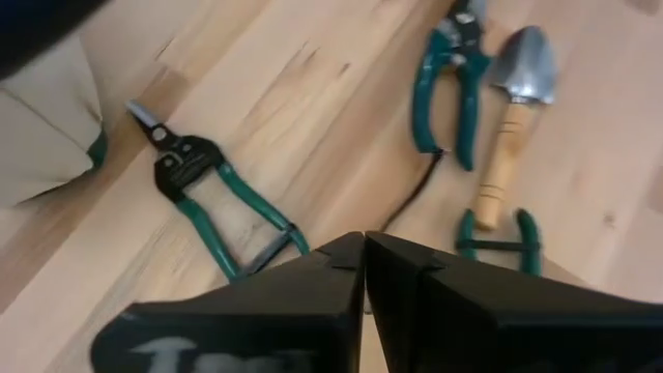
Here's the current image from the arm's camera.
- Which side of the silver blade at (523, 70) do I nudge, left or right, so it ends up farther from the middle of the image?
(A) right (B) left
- (B)
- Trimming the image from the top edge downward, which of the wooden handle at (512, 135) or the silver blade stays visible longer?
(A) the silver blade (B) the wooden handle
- (B)
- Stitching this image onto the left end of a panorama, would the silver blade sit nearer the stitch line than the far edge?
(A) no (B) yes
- (B)
